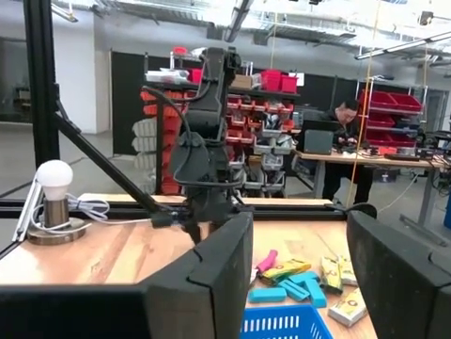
Input: Poking the light-blue eraser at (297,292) so it moves away from the image's vertical centre line: left or right side?
[A] right [B] left
Output: B
Input: Of two statements, 'the light-blue eraser is left of the centre' and 'the light-blue eraser is right of the centre', which is false, the first or the second?
[A] the first [B] the second
Output: A
